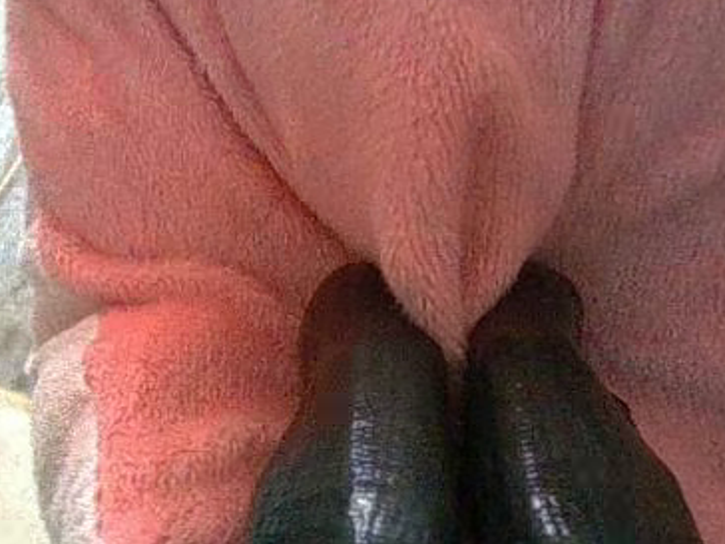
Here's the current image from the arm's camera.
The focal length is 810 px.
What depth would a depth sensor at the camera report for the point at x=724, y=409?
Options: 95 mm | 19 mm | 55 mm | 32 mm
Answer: 95 mm
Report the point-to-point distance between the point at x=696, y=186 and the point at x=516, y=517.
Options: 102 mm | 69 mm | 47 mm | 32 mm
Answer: 47 mm
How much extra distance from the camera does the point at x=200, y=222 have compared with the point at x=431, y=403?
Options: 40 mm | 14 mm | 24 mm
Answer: 40 mm
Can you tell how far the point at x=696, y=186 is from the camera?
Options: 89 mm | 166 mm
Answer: 89 mm
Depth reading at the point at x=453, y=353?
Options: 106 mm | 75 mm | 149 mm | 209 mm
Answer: 75 mm
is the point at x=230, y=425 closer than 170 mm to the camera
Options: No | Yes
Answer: Yes
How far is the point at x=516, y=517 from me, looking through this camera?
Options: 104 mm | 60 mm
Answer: 60 mm
